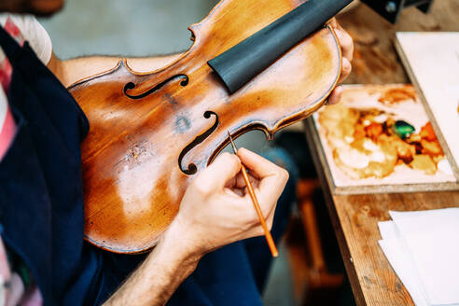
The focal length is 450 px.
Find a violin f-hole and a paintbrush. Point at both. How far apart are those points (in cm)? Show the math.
Violin f-hole: at (155, 88), depth ≈ 54.9 cm
Paintbrush: at (256, 204), depth ≈ 42.9 cm
Gap across the image ≈ 17.5 cm
Depth gap = 54.9 - 42.9 = 12.0 cm
Straight-line distance = √(gap across the image² + depth gap²) = √(17.5² + 12.0²) = 21.2 cm
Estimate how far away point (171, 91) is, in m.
0.547
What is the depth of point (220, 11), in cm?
59.2
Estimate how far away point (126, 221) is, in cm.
48.3
